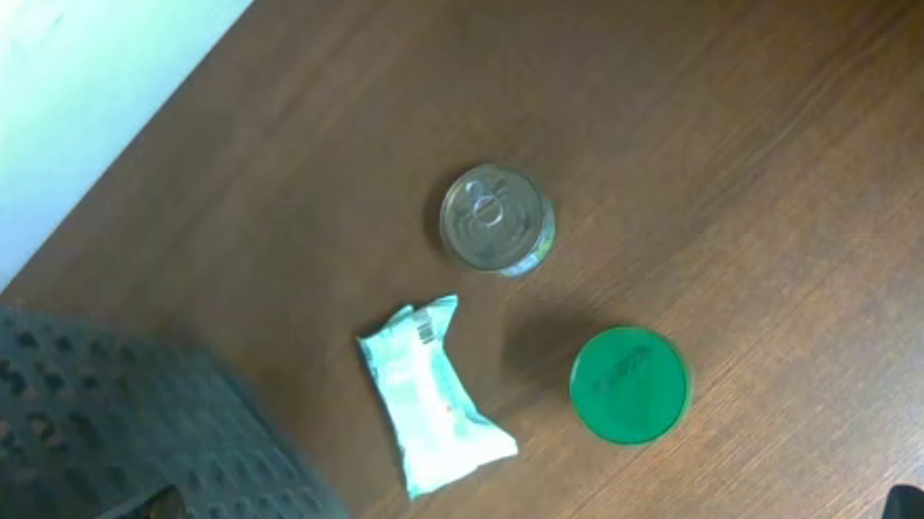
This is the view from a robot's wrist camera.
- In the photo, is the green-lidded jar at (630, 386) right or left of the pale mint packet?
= right
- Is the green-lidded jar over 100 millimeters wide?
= nope
